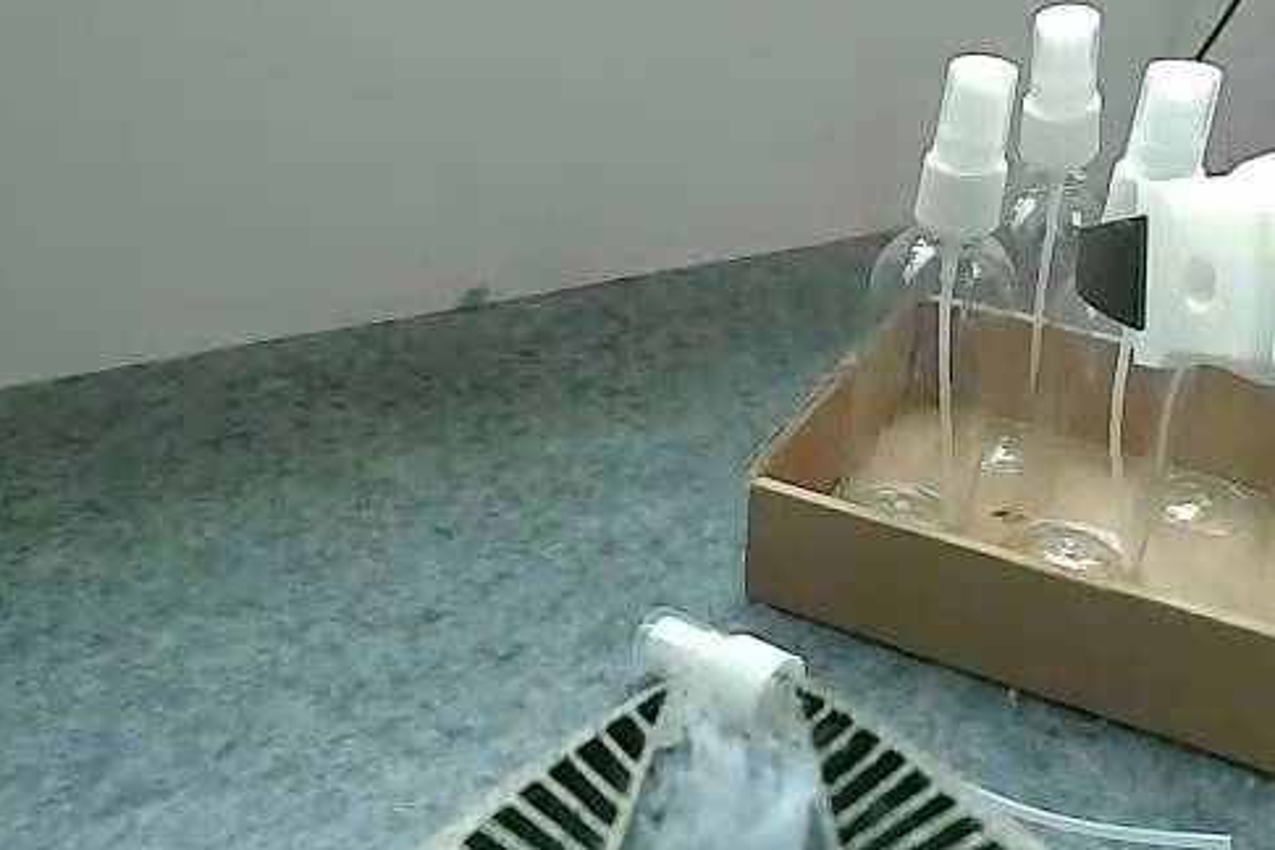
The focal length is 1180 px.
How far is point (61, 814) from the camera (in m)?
0.26
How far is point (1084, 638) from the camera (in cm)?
30.0
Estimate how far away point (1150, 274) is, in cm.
25.5
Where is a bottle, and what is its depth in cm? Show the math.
Position in the image: (943, 284)
Opposite edges: (871, 272), (1015, 304)
Size in pixels = sqrt((1015 - 871)^2 + (304 - 272)^2) = 148 px
Physical size ≈ 4.2 cm
Distance = focal length * physical size / size in pixels = 1180 * 4.2 / 148 = 33.5 cm
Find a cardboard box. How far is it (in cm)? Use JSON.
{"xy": [1158, 651], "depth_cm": 29.2}
